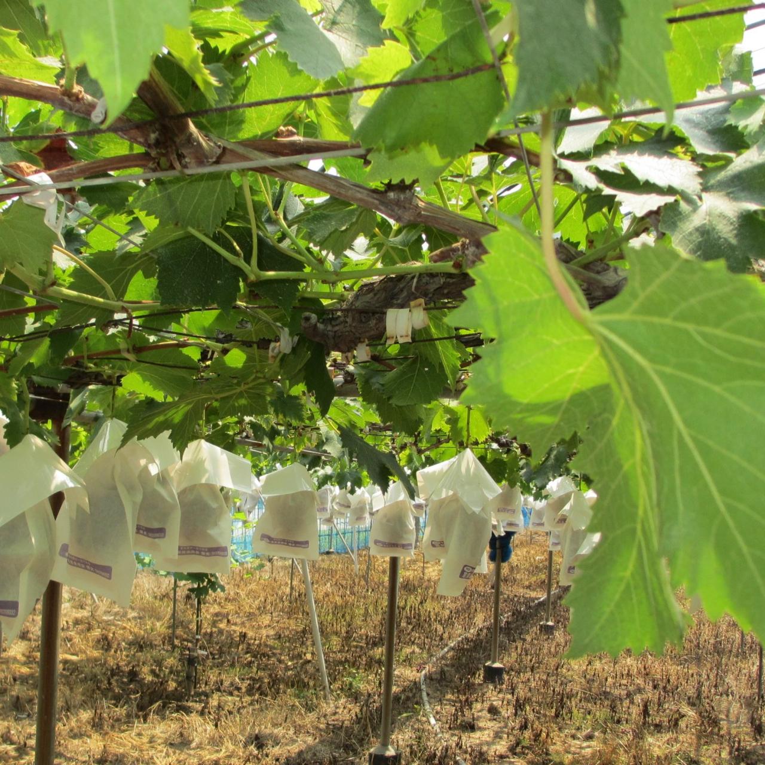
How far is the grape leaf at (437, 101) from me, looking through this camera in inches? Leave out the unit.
44.1
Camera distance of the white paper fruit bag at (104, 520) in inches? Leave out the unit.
84.9
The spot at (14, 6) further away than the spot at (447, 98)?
Yes.
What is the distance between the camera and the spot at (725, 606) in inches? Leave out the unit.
39.4
